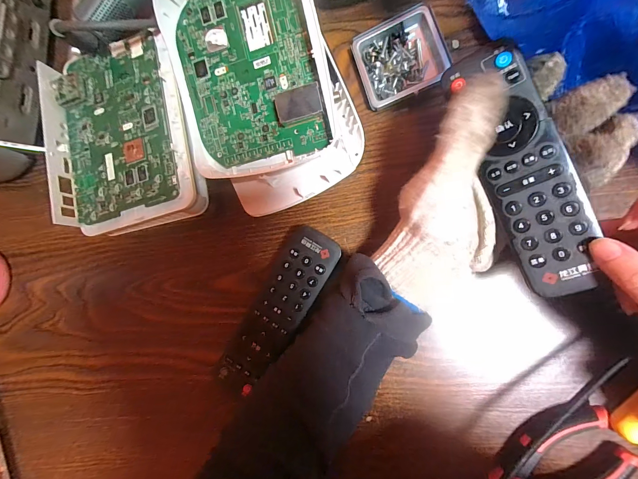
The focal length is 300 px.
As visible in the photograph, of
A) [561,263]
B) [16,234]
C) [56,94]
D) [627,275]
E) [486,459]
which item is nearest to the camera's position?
[627,275]

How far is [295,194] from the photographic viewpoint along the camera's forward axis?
270mm

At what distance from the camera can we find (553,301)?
10.19 inches

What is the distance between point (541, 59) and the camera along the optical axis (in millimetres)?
176

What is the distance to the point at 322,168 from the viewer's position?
0.873ft

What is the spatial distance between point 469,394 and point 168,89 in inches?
14.24

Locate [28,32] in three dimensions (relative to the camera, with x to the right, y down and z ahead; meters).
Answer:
(-0.268, -0.191, 0.275)

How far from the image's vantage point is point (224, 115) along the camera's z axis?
264 mm

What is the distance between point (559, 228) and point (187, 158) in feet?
0.911

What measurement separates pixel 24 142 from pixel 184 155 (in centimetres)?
16.2

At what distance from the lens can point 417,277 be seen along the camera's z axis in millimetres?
205

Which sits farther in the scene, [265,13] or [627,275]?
[265,13]

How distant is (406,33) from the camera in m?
0.261

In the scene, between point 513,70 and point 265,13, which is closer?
point 513,70

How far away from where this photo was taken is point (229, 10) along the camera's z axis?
0.827 ft

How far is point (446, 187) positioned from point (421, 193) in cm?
1.5

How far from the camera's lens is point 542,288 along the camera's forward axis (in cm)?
18.8

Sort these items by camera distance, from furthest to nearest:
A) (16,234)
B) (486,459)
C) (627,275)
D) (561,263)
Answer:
(16,234) → (486,459) → (561,263) → (627,275)

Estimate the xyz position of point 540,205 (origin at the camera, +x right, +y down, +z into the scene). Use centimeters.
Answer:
(13.4, -2.1, 18.1)

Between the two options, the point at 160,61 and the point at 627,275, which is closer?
the point at 627,275

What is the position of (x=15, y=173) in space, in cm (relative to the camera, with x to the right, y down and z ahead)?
(-32.4, -7.0, 31.9)

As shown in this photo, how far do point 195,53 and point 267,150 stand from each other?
10.3 centimetres

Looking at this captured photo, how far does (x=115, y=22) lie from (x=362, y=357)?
344 millimetres
